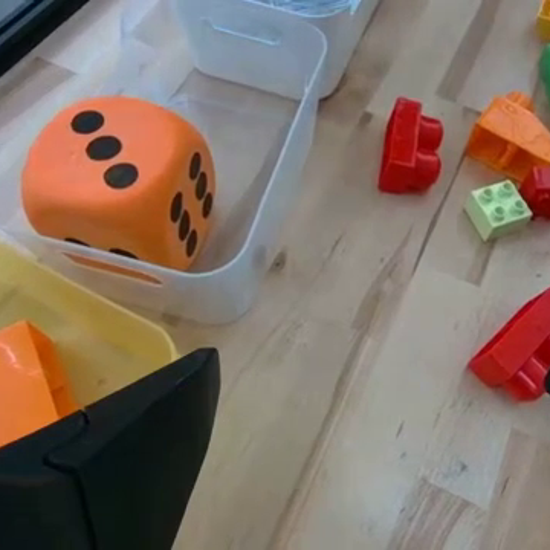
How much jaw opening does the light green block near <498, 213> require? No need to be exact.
Approximately 4 centimetres.
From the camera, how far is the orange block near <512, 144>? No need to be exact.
Approximately 35 centimetres.
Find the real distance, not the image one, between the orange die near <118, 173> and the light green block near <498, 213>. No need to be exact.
Approximately 24 centimetres.
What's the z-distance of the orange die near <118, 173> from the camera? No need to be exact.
Approximately 25 centimetres.
